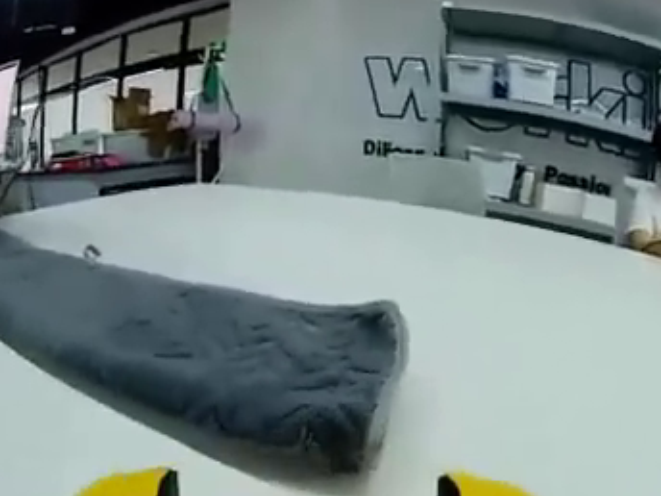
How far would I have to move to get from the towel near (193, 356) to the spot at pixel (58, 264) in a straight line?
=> 27.8 centimetres.
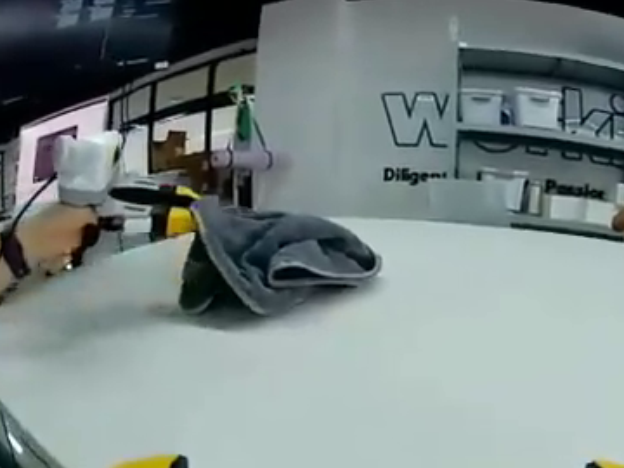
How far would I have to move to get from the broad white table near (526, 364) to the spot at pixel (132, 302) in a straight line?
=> 49.1 centimetres.
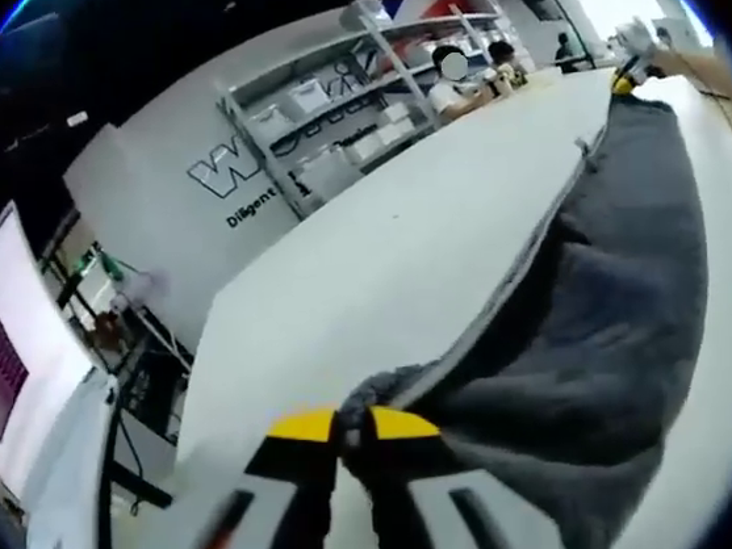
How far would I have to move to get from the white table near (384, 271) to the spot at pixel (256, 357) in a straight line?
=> 20.6 centimetres.
